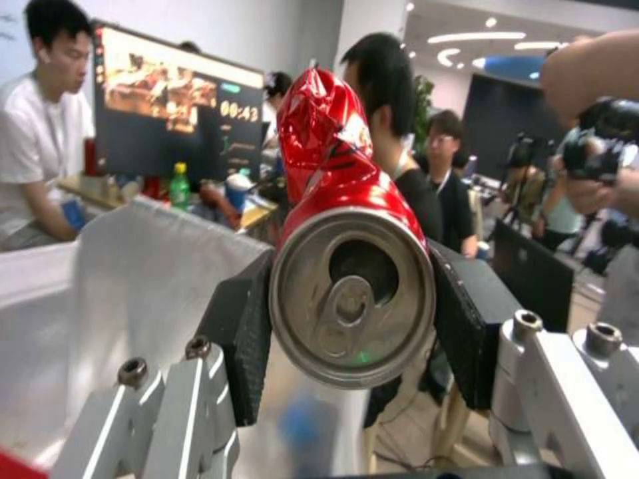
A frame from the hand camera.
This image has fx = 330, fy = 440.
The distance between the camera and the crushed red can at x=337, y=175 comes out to eleven centimetres.
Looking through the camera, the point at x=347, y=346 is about ten centimetres away.
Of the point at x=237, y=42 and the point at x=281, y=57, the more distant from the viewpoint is the point at x=281, y=57.
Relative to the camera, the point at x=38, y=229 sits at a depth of one hundred thirty-four centimetres.
